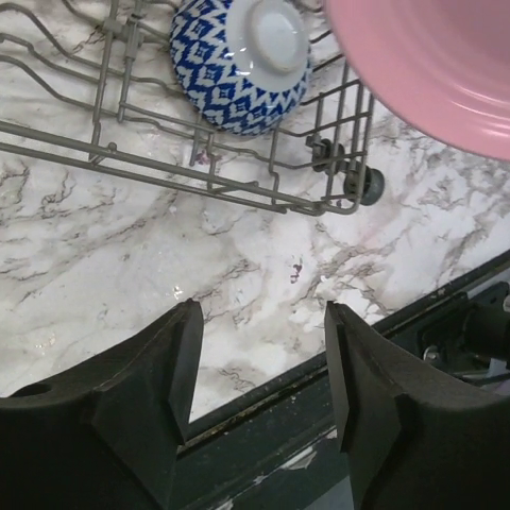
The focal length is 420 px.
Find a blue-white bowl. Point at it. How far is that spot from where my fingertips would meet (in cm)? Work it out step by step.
Where the fingertips would meet: at (263, 313), depth ~ 14.9 cm
Blue-white bowl: at (239, 52), depth ~ 28.0 cm
Forward = object depth - fingertip depth = 28.0 - 14.9 = 13.1 cm
Right of the fingertips ~ -2.2 cm
Down from the fingertips ~ -15.9 cm
Straight-line distance = sqrt(forward**2 + right**2 + down**2) = sqrt(13.1**2 + (-2.2)**2 + (-15.9)**2) = 20.7 cm
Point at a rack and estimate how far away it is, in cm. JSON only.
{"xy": [303, 181], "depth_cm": 39.4}
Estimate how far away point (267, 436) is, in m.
0.40
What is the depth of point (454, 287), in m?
0.54
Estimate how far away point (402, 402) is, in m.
0.06
